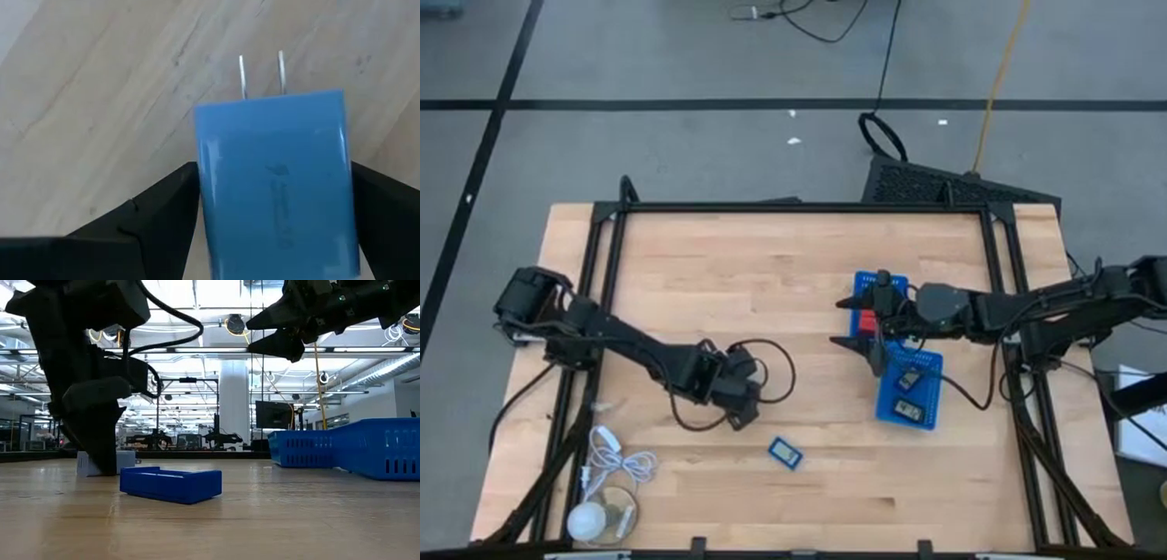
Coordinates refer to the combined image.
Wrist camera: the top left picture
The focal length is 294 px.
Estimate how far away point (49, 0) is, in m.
0.111
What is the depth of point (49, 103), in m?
0.112
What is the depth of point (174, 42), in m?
0.109
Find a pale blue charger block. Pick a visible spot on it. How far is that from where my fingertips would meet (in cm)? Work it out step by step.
Where the fingertips would meet: at (268, 171), depth ≈ 11.0 cm
Pale blue charger block: at (274, 181), depth ≈ 8.4 cm
Forward = object depth − fingertip depth = 8.4 − 11.0 = -2.6 cm
Right of the fingertips ≈ -0.1 cm
Down from the fingertips ≈ -0.1 cm
Straight-line distance = √(forward² + right² + down²) = √((-2.6)² + (-0.1)² + (-0.1)²) = 2.6 cm
